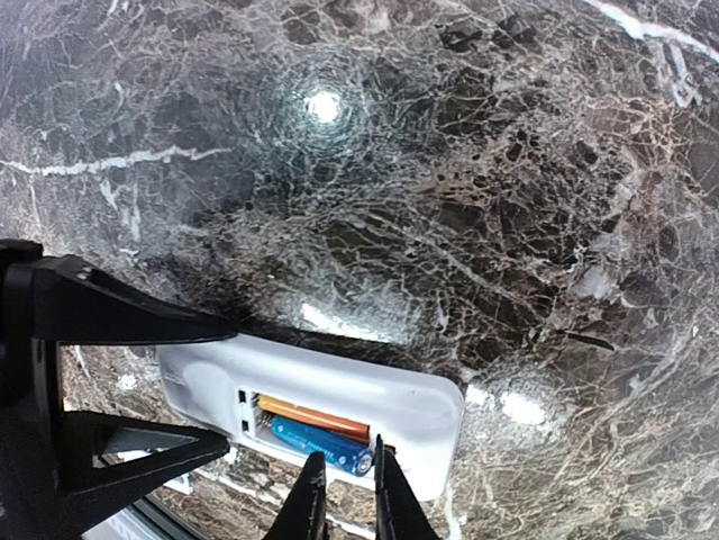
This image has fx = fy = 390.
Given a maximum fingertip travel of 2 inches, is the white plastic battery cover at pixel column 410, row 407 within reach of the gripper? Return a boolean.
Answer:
true
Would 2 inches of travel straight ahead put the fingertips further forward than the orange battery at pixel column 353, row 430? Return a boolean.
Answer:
true
